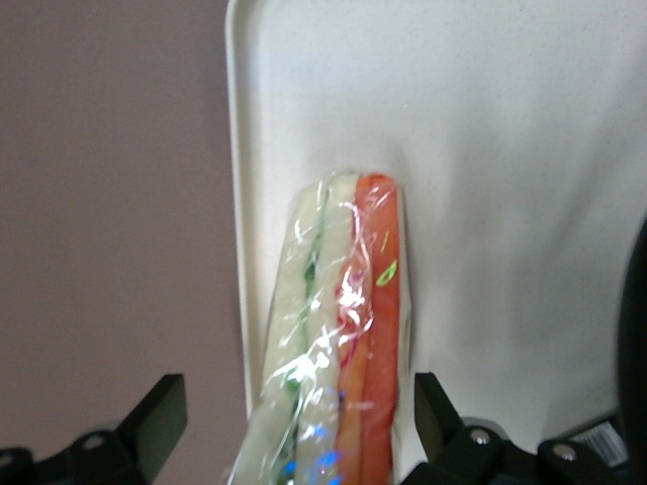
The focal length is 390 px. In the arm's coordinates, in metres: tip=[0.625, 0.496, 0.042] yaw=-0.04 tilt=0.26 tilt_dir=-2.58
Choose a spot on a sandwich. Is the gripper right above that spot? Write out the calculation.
Sandwich: pixel (339, 333)
Spot straight below the gripper: (303, 376)
Gap right in the image: about 0.014 m
Gap up in the image: about 0.020 m
Image right, in the arm's axes = (cos(yaw), sin(yaw)) = (cos(-0.04), sin(-0.04)) = (0.999, -0.040)
Image up, in the arm's axes = (-sin(yaw), cos(yaw)) = (0.040, 0.999)
Move = gap right * image right + gap up * image up = 0.014 * (0.999, -0.040) + 0.020 * (0.040, 0.999) = (0.015, 0.019) m
Target = tip + move = (0.625, 0.496) + (0.015, 0.019) = (0.640, 0.515) m
Distance to move = sqrt(0.015^2 + 0.019^2) = 0.024 m
Lined up (within 0.02 m)? 0.024 >= 0.02, so no
